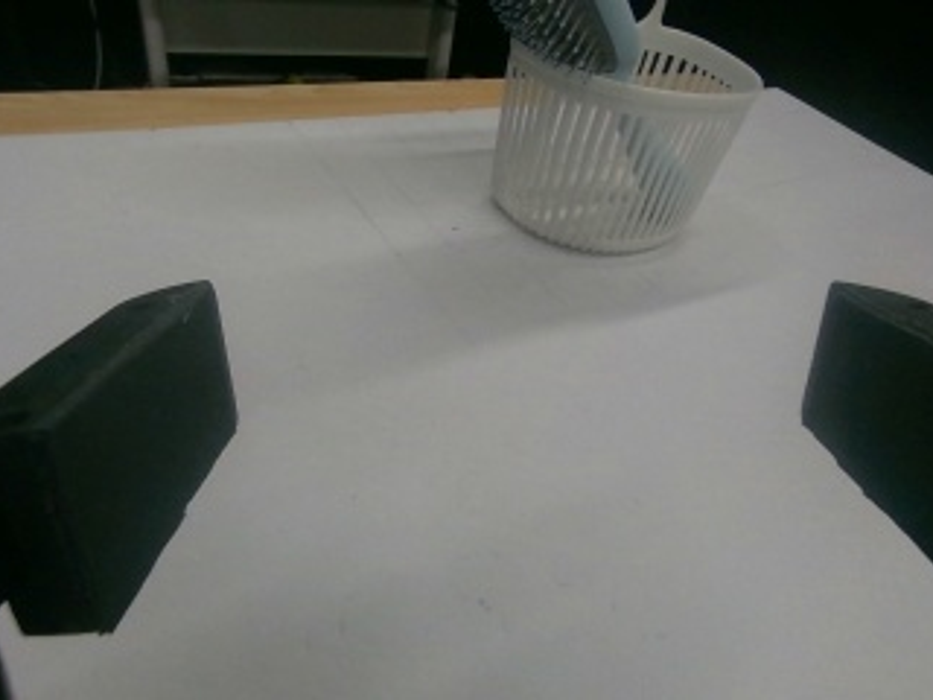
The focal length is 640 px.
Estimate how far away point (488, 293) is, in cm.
30.7
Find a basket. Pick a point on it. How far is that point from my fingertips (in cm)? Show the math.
Where the fingertips would meet: at (515, 323), depth ≈ 10.8 cm
Basket: at (607, 144), depth ≈ 30.3 cm
Ahead = object depth - fingertip depth = 30.3 - 10.8 = 19.5 cm
Right of the fingertips ≈ 5.3 cm
Down from the fingertips ≈ -9.4 cm
Distance = √(ahead² + right² + down²) = √(19.5² + 5.3² + (-9.4)²) = 22.3 cm
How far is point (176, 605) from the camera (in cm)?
17.1
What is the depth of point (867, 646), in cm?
20.8
